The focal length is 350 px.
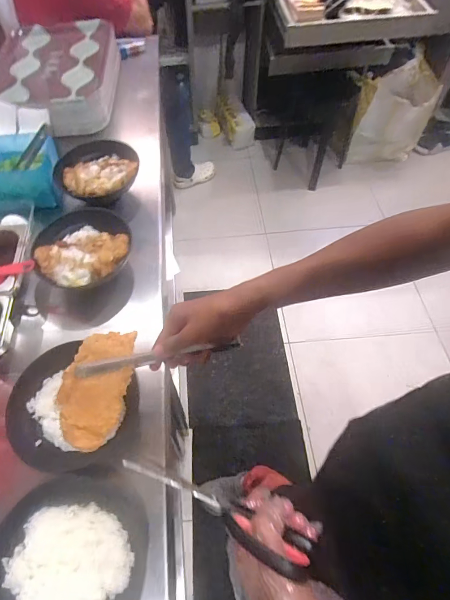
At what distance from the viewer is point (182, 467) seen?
112.8cm

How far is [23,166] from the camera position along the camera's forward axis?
74.1cm

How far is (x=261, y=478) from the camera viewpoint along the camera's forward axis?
3.418 ft

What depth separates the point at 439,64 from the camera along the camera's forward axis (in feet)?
5.923

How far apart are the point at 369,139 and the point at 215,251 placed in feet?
3.340

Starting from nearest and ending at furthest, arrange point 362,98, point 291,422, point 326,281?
1. point 326,281
2. point 291,422
3. point 362,98

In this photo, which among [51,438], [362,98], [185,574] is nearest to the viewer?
[51,438]

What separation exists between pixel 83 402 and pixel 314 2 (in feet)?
5.476

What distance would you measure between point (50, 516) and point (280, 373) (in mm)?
1070

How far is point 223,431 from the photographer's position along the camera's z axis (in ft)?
4.134

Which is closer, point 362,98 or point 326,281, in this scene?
point 326,281

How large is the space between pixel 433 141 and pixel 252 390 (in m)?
1.678

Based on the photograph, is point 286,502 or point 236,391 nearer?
point 286,502

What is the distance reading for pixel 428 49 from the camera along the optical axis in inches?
69.86

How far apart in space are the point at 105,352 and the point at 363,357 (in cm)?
128.0

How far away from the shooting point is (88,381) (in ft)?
1.406

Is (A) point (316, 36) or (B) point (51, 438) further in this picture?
(A) point (316, 36)

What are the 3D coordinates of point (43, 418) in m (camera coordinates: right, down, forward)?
(-0.262, 0.171, 0.482)

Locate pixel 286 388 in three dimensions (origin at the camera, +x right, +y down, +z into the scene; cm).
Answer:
(23.2, 34.4, 137.4)

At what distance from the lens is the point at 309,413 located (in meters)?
1.371

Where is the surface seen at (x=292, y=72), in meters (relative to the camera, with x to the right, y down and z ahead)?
(0.298, -1.021, 1.630)

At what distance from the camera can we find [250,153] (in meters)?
2.051

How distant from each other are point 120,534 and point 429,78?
2.262 meters
